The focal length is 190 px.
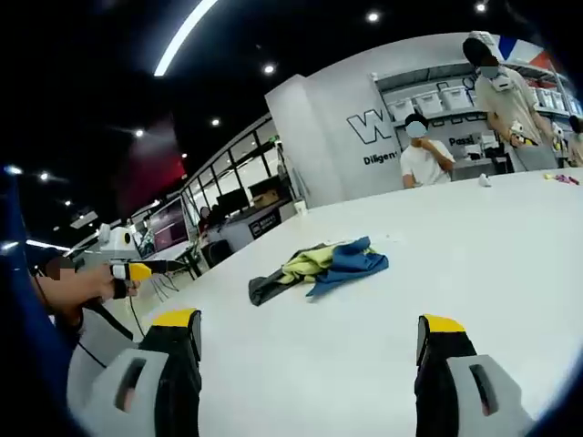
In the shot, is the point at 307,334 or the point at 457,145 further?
the point at 457,145

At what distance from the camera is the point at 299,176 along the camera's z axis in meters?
2.89

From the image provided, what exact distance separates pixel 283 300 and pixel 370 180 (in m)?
2.62

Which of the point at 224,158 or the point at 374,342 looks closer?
the point at 374,342

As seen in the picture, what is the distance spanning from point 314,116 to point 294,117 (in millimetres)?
332

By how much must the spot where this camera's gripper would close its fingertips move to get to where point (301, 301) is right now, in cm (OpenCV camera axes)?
(-1.4, 8.8, 23.8)

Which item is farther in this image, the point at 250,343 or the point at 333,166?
the point at 333,166

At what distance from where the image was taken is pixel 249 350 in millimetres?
271

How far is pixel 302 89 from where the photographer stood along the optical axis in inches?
90.67

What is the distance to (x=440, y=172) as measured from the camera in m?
1.20

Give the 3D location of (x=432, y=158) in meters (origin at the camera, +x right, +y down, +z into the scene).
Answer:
(1.015, -0.557, 1.201)

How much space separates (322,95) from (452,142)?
2006mm

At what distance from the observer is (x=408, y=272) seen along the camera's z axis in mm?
328

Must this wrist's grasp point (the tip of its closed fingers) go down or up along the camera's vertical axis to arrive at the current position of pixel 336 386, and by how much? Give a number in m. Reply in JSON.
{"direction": "down", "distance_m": 0.128}

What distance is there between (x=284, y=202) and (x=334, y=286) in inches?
98.26

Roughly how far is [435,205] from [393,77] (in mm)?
1891

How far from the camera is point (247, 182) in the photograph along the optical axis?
4.57m

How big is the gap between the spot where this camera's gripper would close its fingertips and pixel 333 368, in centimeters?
14.2

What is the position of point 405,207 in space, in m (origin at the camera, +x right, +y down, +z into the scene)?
(0.409, -0.090, 0.692)

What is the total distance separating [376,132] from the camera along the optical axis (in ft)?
7.58

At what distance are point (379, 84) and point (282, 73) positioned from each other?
1769 mm

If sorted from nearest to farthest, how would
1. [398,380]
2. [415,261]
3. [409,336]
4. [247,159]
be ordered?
[398,380]
[409,336]
[415,261]
[247,159]

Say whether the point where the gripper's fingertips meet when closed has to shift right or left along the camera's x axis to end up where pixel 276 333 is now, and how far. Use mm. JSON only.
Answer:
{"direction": "left", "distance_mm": 57}

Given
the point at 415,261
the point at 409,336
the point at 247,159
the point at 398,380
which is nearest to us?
the point at 398,380

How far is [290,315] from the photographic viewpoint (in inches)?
13.20

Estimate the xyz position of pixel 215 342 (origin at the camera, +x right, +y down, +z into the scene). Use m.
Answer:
(-0.172, 0.223, 0.305)

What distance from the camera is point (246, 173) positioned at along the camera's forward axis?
4484 millimetres
